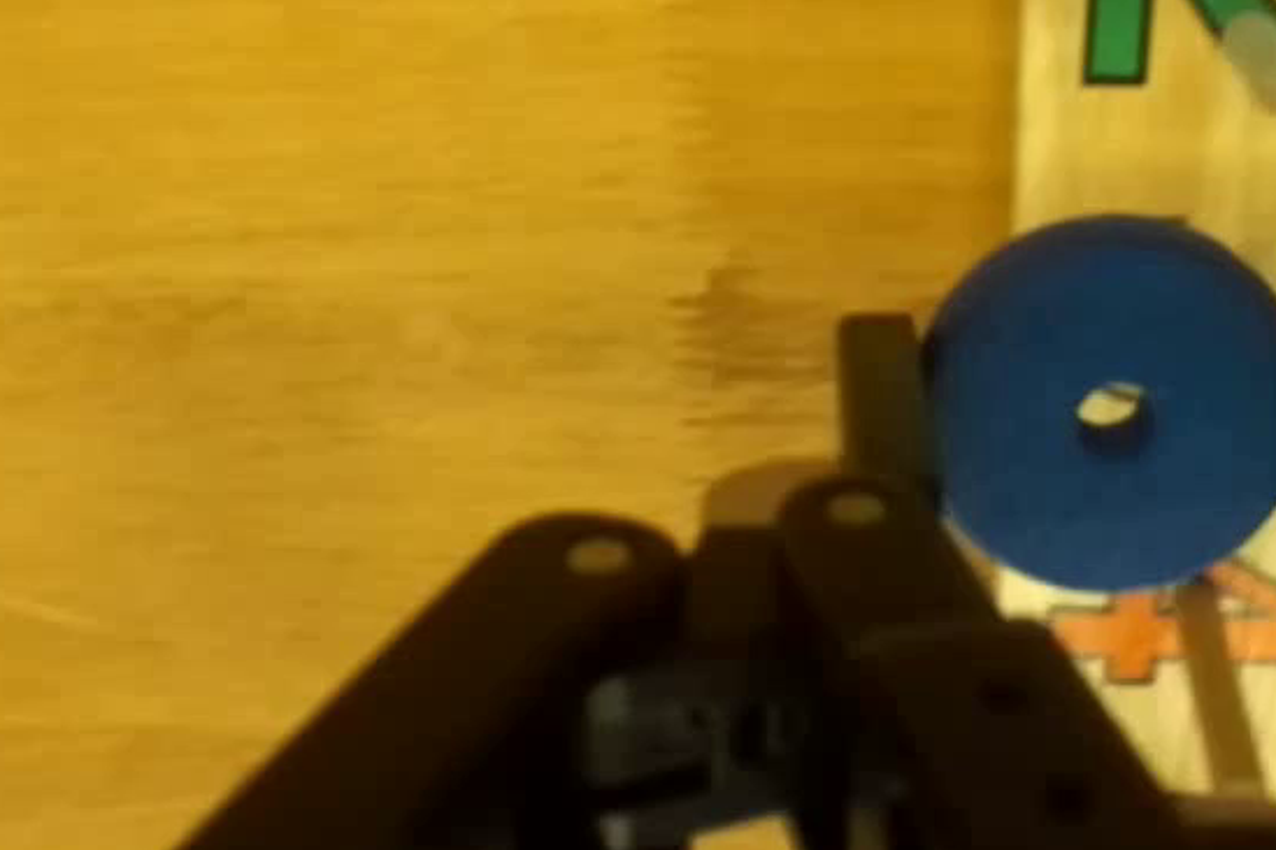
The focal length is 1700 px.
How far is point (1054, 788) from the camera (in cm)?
8.8
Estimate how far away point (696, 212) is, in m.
0.23
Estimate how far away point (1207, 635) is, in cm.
24.2
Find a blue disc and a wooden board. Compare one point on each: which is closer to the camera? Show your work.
Blue disc: at (1044, 398), depth: about 16.9 cm
Wooden board: at (1195, 152), depth: about 22.6 cm
Depths: 16.9 < 22.6
Closer: blue disc
